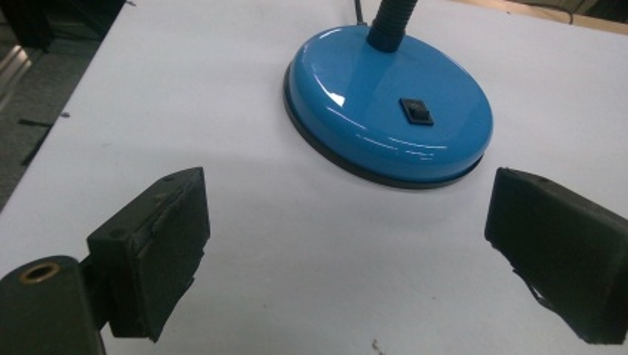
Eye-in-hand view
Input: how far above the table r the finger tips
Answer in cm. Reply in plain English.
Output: The tool tip's height over the table is 4.9 centimeters.
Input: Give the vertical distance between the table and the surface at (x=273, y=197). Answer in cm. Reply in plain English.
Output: Relative to the table, the height of the surface at (x=273, y=197) is 0.0 centimeters.
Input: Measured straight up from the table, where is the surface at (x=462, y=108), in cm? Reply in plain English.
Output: Relative to the table, the height of the surface at (x=462, y=108) is 2.3 centimeters.
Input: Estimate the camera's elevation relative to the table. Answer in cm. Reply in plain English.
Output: The camera is 13.4 centimeters above the table.
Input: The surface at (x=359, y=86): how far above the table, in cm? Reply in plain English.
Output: Measured up from the table, the surface at (x=359, y=86) is at 2.4 centimeters.
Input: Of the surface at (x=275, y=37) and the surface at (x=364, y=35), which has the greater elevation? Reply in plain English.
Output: Of the surface at (x=275, y=37) and the surface at (x=364, y=35), the surface at (x=364, y=35) is higher.
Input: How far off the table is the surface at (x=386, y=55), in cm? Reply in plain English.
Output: The surface at (x=386, y=55) is 2.5 centimeters above the table.
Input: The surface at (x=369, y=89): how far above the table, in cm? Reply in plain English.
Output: Measured up from the table, the surface at (x=369, y=89) is at 2.4 centimeters.
